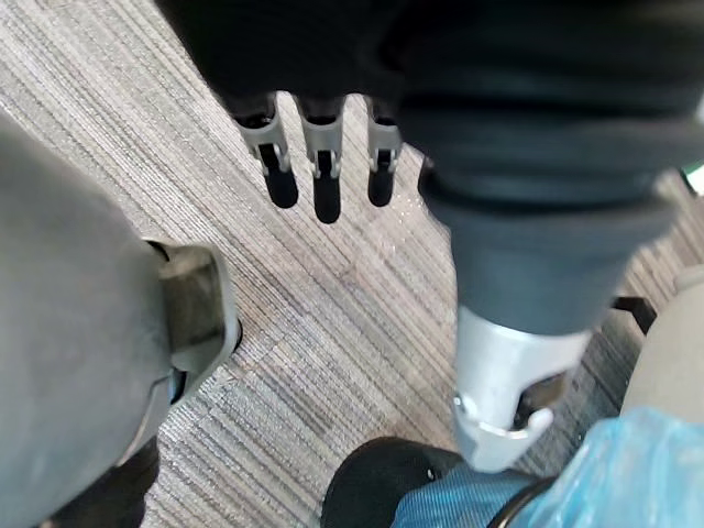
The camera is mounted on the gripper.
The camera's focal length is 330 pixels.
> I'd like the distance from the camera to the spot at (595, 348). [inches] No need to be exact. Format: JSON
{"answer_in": 26}
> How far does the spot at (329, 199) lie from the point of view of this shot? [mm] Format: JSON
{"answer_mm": 169}
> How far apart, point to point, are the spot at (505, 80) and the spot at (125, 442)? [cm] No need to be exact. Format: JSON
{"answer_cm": 11}
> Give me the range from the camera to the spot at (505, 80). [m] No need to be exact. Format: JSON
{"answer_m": 0.04}
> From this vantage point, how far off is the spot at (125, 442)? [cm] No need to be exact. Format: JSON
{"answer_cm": 8}
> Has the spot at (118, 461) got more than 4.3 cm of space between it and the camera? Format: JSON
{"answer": true}
